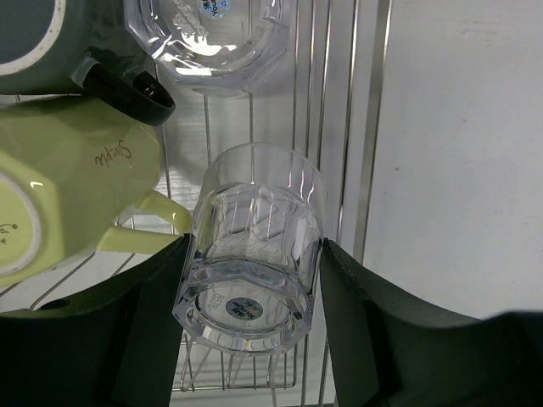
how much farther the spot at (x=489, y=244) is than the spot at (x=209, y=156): 2.2 inches
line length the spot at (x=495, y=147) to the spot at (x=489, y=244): 3.8 inches
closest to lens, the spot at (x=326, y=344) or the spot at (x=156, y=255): The spot at (x=156, y=255)
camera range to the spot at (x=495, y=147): 10.9 inches
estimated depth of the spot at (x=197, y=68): 5.2 inches
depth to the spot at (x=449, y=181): 11.3 inches
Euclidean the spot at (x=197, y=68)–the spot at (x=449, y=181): 9.6 inches
